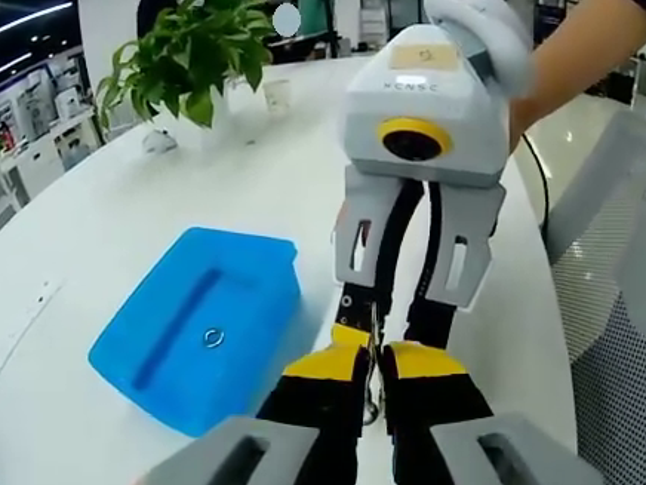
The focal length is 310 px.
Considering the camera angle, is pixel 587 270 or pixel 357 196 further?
pixel 587 270

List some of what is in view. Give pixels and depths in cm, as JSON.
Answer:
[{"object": "potted plant", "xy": [190, 54], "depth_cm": 41.4}, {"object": "container", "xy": [160, 367], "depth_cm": 22.9}]

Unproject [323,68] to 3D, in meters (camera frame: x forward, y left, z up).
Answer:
(1.250, 0.018, 0.770)

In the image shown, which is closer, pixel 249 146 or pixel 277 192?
pixel 277 192

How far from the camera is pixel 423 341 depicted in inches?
5.47

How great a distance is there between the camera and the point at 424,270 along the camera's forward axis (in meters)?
0.148

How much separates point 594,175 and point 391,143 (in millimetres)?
262

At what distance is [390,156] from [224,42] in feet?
1.637

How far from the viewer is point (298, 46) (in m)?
1.657

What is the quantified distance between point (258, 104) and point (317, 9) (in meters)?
1.040

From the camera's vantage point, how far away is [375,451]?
6.45 inches

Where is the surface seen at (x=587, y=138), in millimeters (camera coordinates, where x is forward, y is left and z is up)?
(2067, -2501, 930)

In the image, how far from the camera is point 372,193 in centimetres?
16.1

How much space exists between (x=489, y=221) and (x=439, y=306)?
0.048 metres

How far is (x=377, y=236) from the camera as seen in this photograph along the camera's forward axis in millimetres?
158

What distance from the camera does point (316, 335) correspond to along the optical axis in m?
0.243

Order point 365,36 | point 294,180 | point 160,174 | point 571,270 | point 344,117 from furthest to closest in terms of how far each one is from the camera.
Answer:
1. point 365,36
2. point 160,174
3. point 294,180
4. point 571,270
5. point 344,117

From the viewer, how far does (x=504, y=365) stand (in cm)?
18.7
